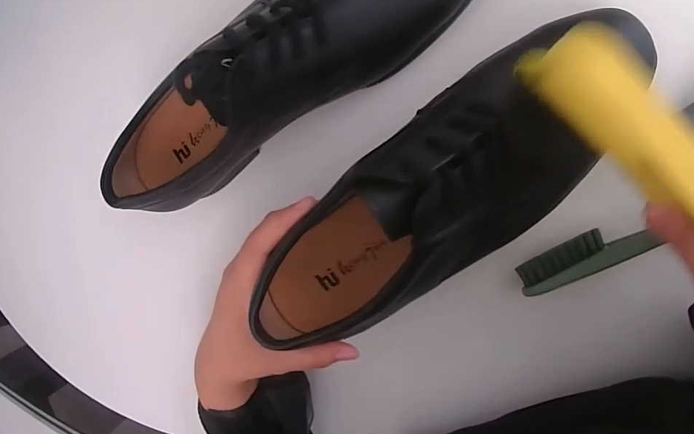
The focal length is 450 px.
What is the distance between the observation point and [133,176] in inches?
11.77

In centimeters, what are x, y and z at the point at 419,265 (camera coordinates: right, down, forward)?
(3.7, 2.5, 22.7)

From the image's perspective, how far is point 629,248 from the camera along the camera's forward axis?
0.794ft

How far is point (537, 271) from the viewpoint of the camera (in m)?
0.27

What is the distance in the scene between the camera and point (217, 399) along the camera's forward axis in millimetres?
306

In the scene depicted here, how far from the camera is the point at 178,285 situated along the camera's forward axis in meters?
0.40

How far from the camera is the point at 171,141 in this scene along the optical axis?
0.29 meters

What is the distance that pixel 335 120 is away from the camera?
1.017ft

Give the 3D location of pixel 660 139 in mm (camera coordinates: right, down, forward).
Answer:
(124, -29, 144)

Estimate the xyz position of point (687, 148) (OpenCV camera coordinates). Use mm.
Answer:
(136, -26, 140)

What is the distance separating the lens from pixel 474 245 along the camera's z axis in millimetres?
243

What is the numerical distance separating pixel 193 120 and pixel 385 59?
0.14m

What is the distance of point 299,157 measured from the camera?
0.32m
